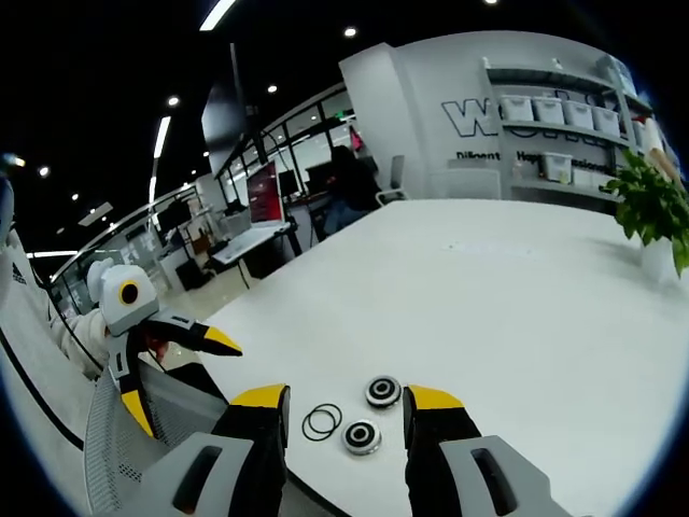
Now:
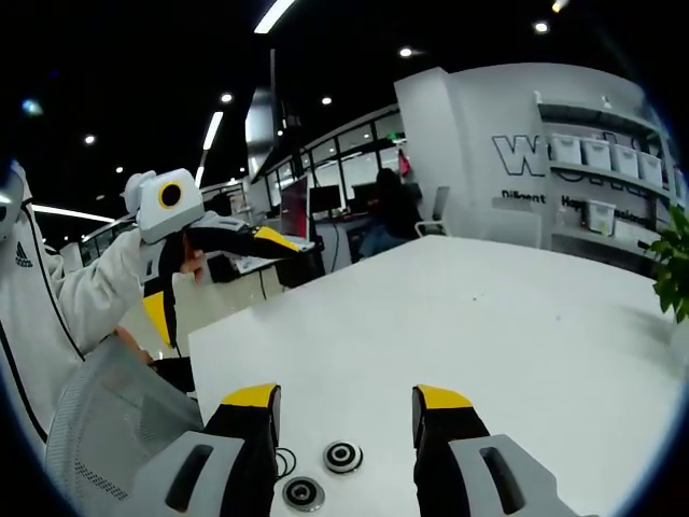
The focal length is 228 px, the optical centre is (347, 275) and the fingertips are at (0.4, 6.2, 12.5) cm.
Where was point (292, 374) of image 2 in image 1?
[295, 347]
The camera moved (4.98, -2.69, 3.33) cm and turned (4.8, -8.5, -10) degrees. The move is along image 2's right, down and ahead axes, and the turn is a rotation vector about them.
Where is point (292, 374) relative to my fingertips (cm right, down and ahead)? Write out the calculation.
Match in image 1: (295, 347)
Lens distortion: too large to triangulate
Depth by eye ~ 35.0 cm
Right of the camera ~ -9.2 cm
Down from the camera ~ 16.7 cm
From the fingertips = (right, down, depth) - fingertips = (-9.2, 16.7, 35.0) - (0.4, 6.2, 12.5) = (-9.6, 10.5, 22.5) cm
Would closing now pinch that exact spot? no
